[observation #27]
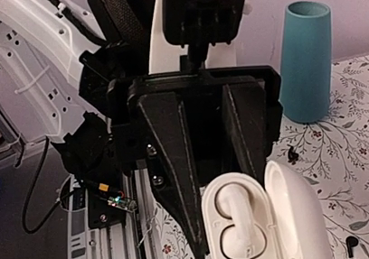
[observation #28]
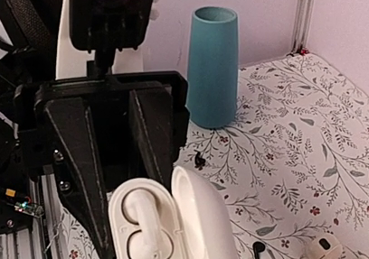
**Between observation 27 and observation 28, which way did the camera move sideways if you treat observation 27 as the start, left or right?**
right

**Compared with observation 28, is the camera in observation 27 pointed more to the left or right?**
left

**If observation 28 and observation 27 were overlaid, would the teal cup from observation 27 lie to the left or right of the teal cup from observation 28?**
right

